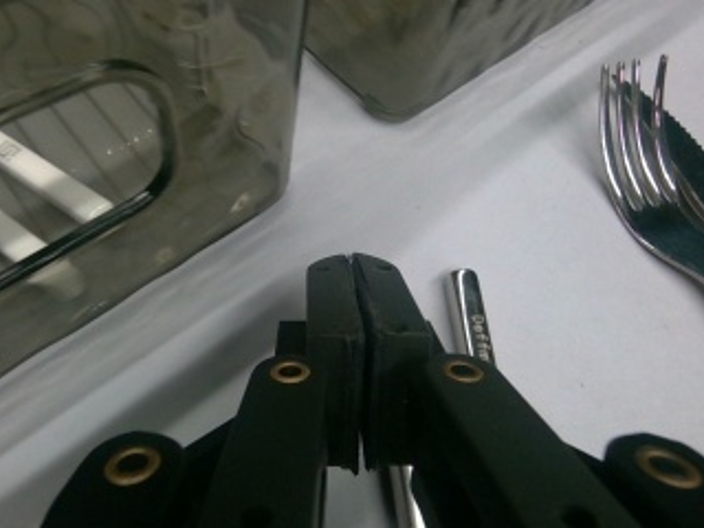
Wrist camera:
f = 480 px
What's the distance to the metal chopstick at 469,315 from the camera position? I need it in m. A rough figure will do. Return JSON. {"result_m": 0.12}
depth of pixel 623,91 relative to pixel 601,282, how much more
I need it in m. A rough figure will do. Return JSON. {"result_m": 0.03}
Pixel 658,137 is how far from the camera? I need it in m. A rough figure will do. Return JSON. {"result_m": 0.16}
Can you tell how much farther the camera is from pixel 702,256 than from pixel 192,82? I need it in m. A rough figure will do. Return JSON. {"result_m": 0.07}
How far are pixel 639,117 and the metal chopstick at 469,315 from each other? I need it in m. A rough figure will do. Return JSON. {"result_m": 0.09}
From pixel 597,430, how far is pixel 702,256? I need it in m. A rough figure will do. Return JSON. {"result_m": 0.06}
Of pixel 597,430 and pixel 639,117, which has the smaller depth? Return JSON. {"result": "pixel 597,430"}
